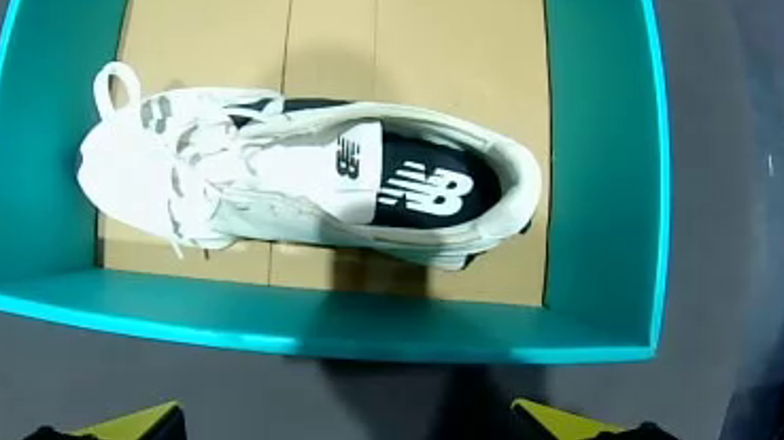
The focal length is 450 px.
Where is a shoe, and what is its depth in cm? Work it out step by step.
Position in the image: (207, 168)
Edges: (299, 242), (321, 101)
Size in pixels = √((321 − 299)² + (242 − 101)²) = 143 px
Actual size ≈ 7.4 cm
Distance = focal length × actual size ÷ size in pixels = 450 × 7.4 ÷ 143 = 23.3 cm
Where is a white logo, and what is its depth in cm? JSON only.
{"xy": [434, 194], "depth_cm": 27.4}
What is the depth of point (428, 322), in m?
0.241
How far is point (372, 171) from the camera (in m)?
0.221
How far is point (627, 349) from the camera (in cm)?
19.0
